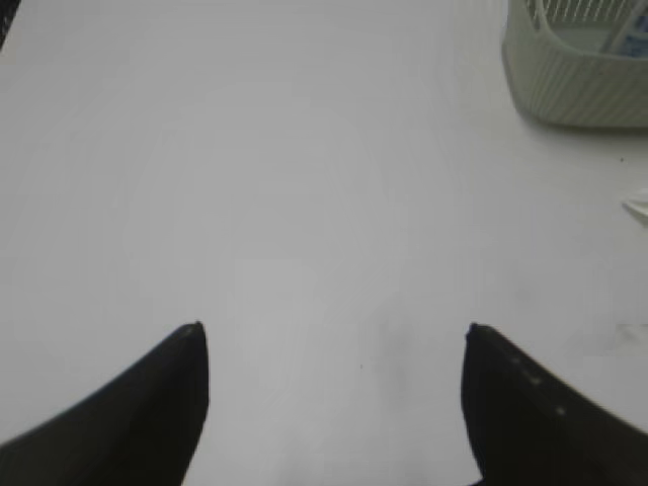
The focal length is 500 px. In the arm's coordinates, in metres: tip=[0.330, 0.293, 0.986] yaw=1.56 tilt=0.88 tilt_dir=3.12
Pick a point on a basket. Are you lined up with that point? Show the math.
Basket: at (567, 85)
Going straight down, the gripper lands at: (320, 456)
Offset right in the picture: about 0.202 m
Offset up in the picture: about 0.283 m
Picture right, in the arm's axes = (cos(yaw), sin(yaw)) = (cos(1.56), sin(1.56)) = (0.011, 1.000)
Picture up, in the arm's axes = (-sin(yaw), cos(yaw)) = (-1.000, 0.011)
Move = offset right * picture right + offset up * picture up = 0.202 * (0.011, 1.000) + 0.283 * (-1.000, 0.011) = (-0.281, 0.205) m
Target = tip + move = (0.330, 0.293) + (-0.281, 0.205) = (0.049, 0.498) m
Distance to move = sqrt((-0.281)^2 + 0.205^2) = 0.348 m
Lined up (within 0.02 m)? 0.348 >= 0.02, so no
